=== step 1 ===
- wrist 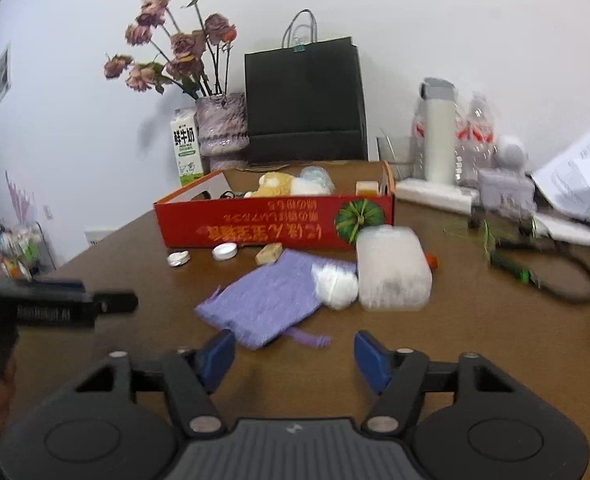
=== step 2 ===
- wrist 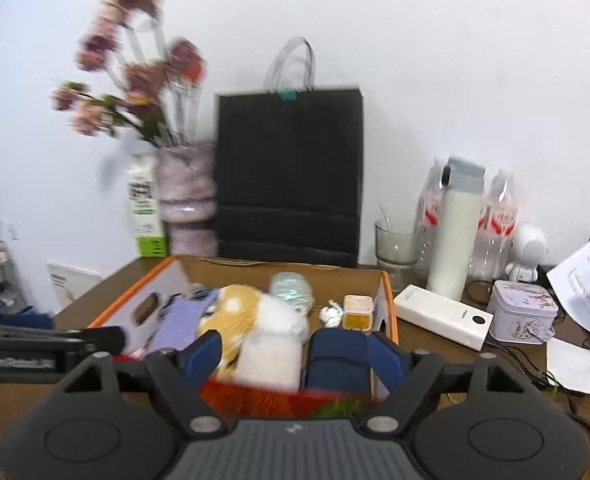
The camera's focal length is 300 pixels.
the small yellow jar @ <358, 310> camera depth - 38.8 centimetres
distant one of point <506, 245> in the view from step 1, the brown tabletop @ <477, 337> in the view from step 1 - point <506, 245> in the view from step 1
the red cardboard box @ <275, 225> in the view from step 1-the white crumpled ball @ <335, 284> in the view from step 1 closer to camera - the white crumpled ball
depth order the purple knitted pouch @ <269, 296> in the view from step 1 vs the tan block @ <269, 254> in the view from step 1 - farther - the tan block
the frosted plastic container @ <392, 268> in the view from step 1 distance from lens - 24.9 centimetres
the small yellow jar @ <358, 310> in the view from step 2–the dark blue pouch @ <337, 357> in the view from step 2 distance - 9.8 centimetres
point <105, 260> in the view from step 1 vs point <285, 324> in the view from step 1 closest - point <285, 324> in the view from step 1
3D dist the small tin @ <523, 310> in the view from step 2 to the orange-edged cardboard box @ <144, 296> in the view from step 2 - 53.3 centimetres
